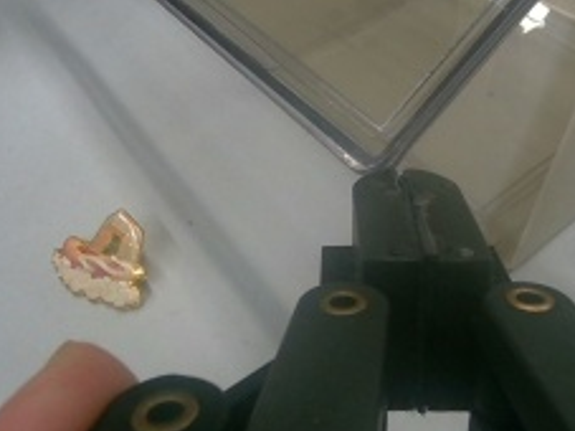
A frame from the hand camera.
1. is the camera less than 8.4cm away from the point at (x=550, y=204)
no
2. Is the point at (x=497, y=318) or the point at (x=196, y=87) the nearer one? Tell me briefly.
The point at (x=497, y=318).
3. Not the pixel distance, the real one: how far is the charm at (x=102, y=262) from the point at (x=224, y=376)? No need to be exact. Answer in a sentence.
My estimate is 6cm.
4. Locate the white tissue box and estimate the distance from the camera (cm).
No white tissue box in view, so I can't say.
